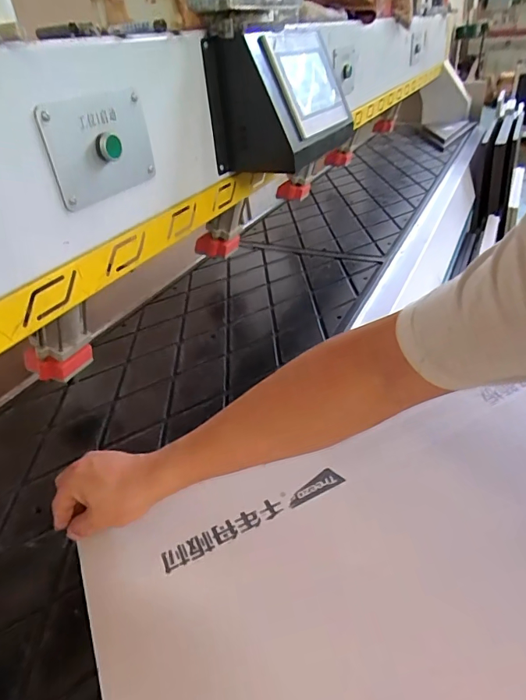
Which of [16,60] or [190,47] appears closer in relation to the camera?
[16,60]

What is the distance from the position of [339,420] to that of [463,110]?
2.525 m

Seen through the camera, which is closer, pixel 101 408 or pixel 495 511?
pixel 495 511

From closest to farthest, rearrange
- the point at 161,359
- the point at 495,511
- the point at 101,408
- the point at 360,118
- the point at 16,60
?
the point at 16,60
the point at 495,511
the point at 101,408
the point at 161,359
the point at 360,118

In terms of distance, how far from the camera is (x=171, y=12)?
599 mm

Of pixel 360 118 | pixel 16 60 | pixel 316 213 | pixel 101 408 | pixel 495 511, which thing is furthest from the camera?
pixel 316 213

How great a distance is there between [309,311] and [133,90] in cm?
50.7

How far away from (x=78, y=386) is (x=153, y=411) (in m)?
0.159

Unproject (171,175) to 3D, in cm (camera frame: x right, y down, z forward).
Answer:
(-12.3, -23.5, 59.7)

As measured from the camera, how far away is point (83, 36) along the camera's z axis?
1.451ft

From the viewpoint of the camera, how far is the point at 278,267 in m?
1.076

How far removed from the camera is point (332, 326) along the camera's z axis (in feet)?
2.798

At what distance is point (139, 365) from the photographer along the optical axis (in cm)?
76.7

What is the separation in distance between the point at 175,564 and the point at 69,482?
0.137m

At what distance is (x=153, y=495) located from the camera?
0.433m

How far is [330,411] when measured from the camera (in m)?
0.398

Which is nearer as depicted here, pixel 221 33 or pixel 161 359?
pixel 221 33

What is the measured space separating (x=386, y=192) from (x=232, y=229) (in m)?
0.767

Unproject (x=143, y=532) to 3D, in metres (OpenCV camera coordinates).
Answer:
(-0.129, 0.196, 0.479)

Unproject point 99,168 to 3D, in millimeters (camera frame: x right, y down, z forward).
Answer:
(-181, -200, 492)

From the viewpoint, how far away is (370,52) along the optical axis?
4.077ft

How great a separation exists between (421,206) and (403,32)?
62.8 centimetres

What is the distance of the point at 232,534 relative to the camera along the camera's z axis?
478 millimetres
